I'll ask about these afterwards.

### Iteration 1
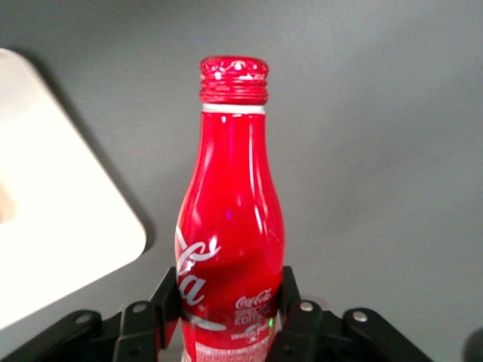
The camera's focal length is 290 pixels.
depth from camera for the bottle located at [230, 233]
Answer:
4.4 inches.
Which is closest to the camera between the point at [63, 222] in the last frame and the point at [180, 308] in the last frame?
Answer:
The point at [180, 308] in the last frame.

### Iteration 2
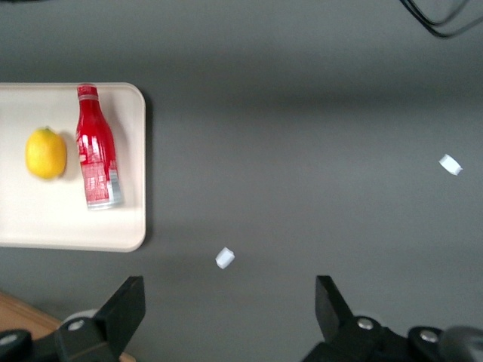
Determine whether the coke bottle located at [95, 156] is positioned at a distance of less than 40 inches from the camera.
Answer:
Yes.
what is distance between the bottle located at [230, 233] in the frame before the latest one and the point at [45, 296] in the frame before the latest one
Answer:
15.5 inches.
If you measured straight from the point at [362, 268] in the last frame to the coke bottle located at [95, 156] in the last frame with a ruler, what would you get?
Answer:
17.6 inches.
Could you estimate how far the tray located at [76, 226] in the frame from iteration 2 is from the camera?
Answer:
19.0 inches.
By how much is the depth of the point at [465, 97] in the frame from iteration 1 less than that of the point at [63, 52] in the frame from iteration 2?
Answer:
5.7 inches.
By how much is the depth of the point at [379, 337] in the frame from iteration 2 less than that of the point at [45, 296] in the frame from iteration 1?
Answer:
11.5 inches.
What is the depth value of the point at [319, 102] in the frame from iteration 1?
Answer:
12.8 inches.
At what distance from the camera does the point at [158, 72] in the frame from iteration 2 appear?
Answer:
18.3 inches.
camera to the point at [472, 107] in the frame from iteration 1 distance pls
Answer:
13.1 inches.
